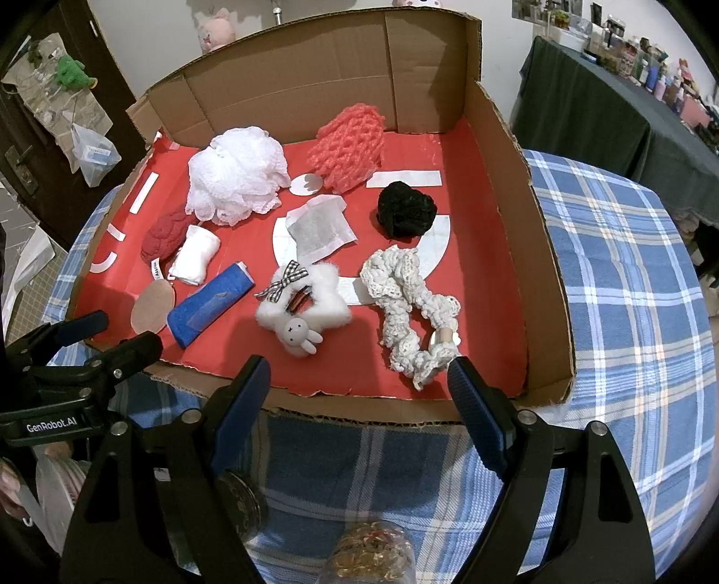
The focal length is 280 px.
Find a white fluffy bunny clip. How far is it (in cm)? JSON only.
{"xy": [299, 304], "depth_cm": 17.4}
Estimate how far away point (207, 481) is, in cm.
4.6
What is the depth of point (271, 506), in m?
0.12
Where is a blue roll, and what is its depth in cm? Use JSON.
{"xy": [210, 304], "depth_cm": 17.5}
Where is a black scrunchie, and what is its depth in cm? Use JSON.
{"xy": [406, 212], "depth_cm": 17.5}
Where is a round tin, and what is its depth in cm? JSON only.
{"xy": [240, 499], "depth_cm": 12.3}
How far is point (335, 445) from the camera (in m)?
0.14
